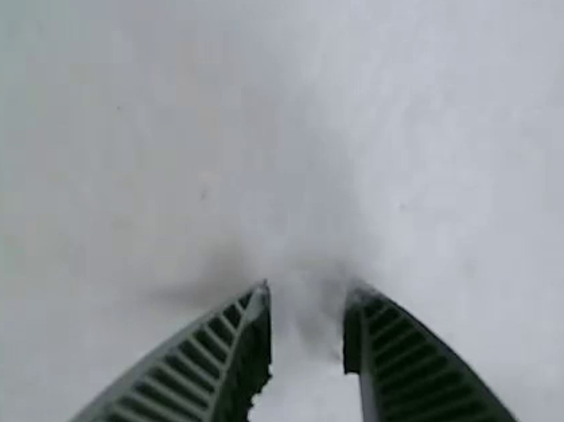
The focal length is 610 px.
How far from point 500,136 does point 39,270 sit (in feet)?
0.327

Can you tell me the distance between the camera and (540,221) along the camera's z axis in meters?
0.129

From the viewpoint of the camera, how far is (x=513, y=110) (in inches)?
4.91

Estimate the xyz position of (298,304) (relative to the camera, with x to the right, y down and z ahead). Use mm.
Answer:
(3, 20, 131)

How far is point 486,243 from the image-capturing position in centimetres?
13.0

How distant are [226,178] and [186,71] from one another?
0.023 metres

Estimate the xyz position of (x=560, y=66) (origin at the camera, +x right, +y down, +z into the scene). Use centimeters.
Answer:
(5.8, -3.0, 12.4)

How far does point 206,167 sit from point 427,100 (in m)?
0.047

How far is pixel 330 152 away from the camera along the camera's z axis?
125 mm

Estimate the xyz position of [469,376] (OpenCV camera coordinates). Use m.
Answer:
(0.029, 0.026, 0.095)

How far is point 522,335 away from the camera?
0.437 feet

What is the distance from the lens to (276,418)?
0.135 meters

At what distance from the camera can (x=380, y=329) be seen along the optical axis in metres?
0.113

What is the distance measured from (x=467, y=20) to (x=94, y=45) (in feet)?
0.245

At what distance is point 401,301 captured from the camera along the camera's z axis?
0.432ft

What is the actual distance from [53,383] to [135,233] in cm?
3.8

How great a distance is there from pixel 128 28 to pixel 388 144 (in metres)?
0.057

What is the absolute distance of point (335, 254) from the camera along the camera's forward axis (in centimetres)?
12.9
